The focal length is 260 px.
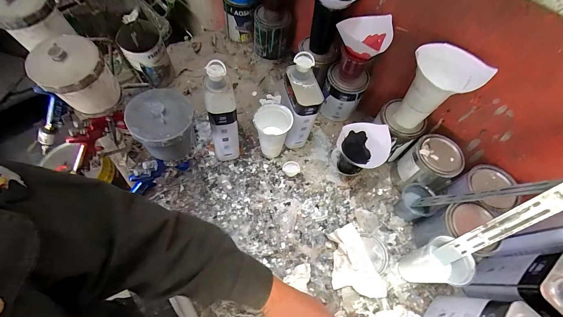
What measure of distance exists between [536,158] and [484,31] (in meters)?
0.261

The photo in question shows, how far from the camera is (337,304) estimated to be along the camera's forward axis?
534 mm

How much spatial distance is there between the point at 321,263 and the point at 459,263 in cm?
26.1

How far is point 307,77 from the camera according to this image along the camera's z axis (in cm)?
55.1

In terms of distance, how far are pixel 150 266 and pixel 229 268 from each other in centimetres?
10.3

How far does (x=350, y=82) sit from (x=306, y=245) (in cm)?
39.8

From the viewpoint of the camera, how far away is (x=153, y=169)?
53.4cm

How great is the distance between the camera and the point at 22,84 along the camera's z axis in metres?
1.210

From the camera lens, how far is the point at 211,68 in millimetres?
498

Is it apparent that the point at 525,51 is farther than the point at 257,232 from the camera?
No

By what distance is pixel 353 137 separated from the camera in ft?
2.017

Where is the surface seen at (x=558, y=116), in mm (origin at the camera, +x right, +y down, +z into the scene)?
(460, -69, 434)

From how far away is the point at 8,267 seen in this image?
193 millimetres

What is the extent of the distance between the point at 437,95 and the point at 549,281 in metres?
0.350

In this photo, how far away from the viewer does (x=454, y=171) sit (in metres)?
0.553

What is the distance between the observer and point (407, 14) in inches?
20.74

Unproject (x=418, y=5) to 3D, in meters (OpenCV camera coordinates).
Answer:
(0.265, -0.297, 0.506)

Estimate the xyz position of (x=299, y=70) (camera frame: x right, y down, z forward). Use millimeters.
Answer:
(37, -181, 538)

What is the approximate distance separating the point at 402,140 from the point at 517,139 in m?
0.203

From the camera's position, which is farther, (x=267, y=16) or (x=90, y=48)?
(x=267, y=16)

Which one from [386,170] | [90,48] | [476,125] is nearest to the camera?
[90,48]

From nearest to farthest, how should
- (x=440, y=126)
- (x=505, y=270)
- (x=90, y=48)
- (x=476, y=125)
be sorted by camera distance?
(x=90, y=48) → (x=505, y=270) → (x=476, y=125) → (x=440, y=126)

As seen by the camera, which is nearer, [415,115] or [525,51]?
[525,51]
